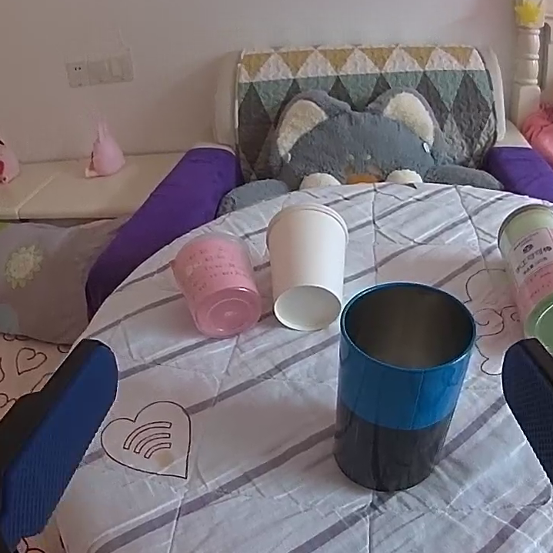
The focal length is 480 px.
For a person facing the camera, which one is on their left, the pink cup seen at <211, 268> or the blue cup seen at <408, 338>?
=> the blue cup
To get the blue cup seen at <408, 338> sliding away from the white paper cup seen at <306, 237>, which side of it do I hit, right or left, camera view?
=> left
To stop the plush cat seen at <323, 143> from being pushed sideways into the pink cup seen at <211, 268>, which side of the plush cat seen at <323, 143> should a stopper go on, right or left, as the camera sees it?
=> left
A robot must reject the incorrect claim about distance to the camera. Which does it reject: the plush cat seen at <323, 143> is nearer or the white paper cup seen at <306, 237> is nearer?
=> the plush cat is nearer
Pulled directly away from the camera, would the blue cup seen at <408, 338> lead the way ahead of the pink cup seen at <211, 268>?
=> no
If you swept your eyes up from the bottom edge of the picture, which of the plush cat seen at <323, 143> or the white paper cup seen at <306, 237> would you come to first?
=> the white paper cup
